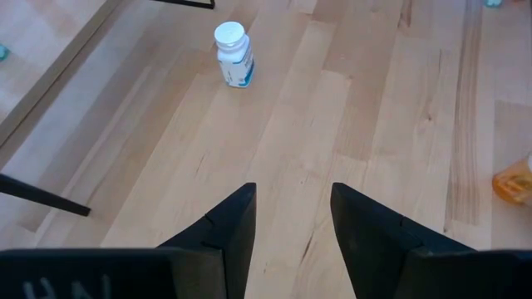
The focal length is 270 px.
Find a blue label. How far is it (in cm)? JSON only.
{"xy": [233, 56], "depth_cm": 35.4}
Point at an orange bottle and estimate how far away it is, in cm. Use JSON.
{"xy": [515, 178], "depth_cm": 28.3}
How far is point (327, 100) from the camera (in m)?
0.385
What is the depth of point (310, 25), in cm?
45.0
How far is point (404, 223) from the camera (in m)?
0.071
